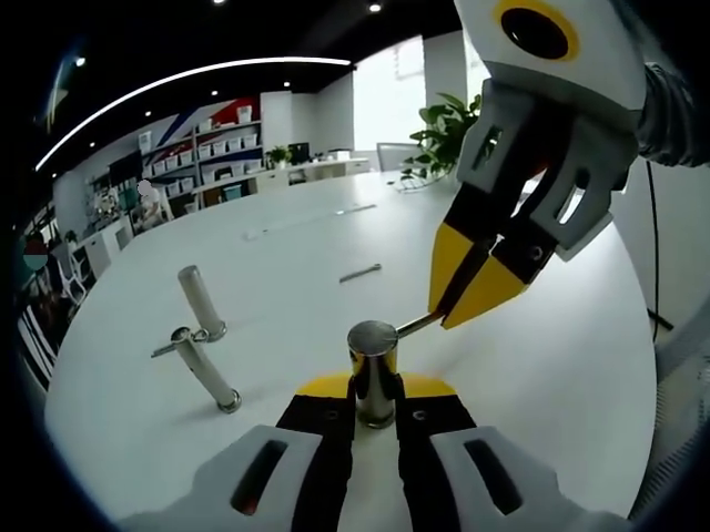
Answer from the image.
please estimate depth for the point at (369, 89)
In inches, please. 136.9
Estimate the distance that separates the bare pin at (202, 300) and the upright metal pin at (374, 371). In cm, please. 15.3
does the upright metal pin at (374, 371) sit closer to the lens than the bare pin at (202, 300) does Yes
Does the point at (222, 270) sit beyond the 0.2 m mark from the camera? Yes
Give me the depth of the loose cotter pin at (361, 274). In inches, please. 10.2
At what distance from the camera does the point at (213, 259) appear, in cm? 31.5
